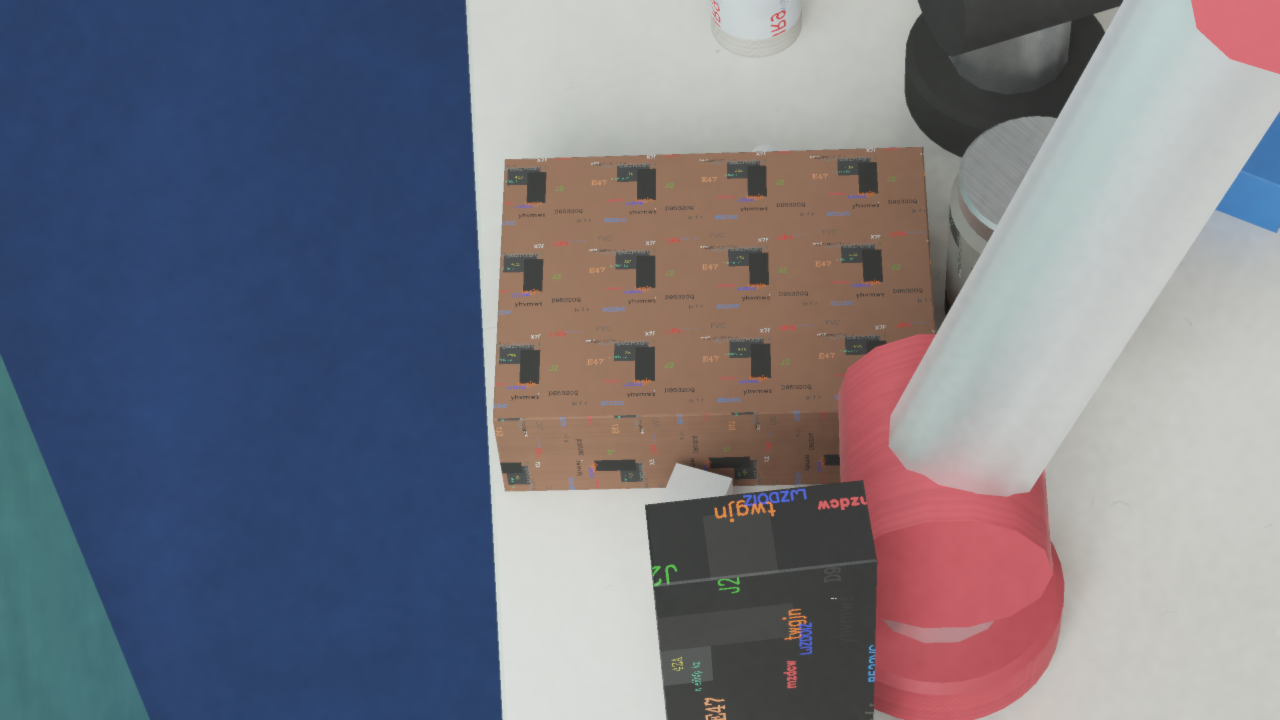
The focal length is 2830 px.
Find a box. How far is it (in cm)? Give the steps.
Pixel: (698, 310)
Endpoints: (497, 326), (933, 313)
Size in pixels = √((933 − 497)² + (326 − 313)²) = 436 px
Physical size ≈ 20.7 cm
Depth = focal length × physical size / size in pixels = 2830 × 20.7 / 436 = 134.4 cm
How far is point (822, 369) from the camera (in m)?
1.32
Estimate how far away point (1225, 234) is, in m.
1.43
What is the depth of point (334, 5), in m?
2.85
